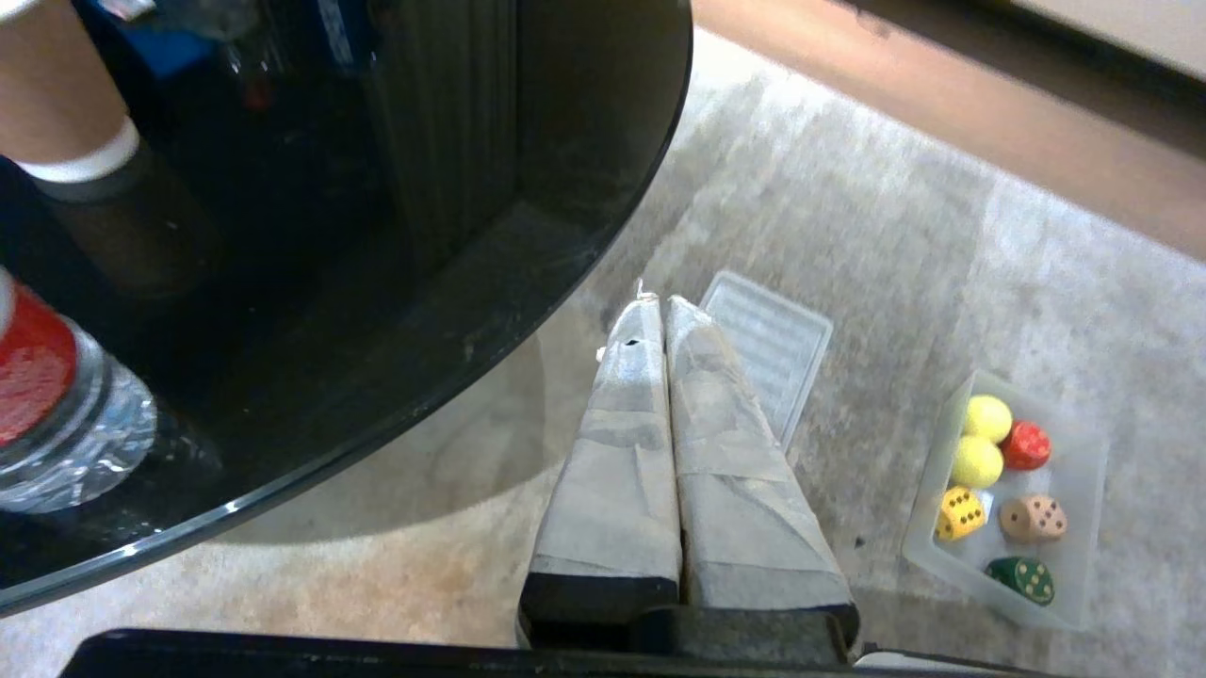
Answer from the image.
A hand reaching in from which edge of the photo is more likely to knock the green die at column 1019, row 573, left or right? right
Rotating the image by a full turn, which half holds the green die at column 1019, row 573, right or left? right
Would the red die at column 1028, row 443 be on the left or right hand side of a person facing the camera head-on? left
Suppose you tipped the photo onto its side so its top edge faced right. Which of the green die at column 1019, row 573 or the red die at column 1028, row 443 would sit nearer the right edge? the red die
